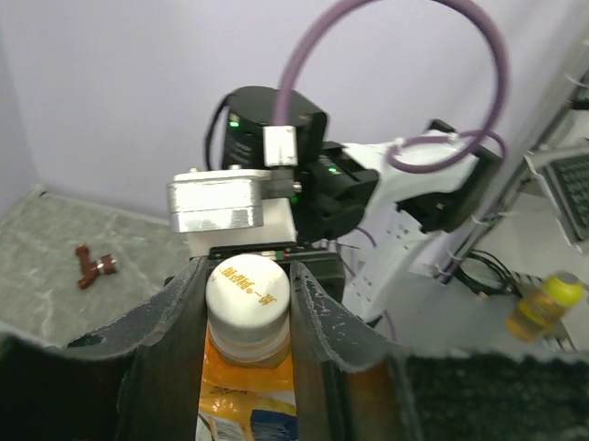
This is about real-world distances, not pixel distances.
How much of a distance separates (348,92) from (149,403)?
73.9cm

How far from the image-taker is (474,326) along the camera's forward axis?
35.20 inches

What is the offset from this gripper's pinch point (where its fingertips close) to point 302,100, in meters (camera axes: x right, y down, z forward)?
(0.021, -0.100, 0.123)

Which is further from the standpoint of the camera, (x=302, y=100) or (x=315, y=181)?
(x=315, y=181)

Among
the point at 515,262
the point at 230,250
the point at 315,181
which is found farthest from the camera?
the point at 515,262

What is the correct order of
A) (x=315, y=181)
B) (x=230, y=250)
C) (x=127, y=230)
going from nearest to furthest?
1. (x=230, y=250)
2. (x=315, y=181)
3. (x=127, y=230)

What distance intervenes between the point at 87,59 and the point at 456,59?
674mm

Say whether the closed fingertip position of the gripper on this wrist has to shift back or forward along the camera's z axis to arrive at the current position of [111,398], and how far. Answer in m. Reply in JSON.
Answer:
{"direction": "back", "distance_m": 0.096}

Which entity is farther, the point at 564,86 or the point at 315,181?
the point at 564,86

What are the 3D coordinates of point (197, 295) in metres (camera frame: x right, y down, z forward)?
(-0.028, 0.022, 0.113)

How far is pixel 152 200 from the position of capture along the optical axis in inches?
37.03

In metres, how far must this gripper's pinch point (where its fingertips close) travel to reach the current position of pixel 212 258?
0.075

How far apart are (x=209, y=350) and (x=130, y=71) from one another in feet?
2.422

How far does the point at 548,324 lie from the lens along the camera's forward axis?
34.28 inches

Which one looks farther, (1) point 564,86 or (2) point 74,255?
(2) point 74,255

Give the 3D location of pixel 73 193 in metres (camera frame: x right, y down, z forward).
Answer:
(-0.547, -0.067, 0.943)

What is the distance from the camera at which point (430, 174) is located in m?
0.440

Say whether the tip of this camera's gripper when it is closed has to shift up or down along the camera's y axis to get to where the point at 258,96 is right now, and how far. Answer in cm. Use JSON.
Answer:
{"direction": "up", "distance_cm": 10.0}

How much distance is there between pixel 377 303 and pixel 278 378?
0.503 m

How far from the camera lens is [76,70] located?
74.7 centimetres

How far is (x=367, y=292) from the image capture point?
626 millimetres

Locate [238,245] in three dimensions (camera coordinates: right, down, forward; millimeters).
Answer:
(-31, 14, 220)

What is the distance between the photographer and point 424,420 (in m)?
0.033

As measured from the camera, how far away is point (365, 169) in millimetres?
365

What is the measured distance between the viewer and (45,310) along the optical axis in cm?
68.8

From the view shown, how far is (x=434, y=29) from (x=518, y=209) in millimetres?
415

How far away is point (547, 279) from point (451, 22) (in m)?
0.539
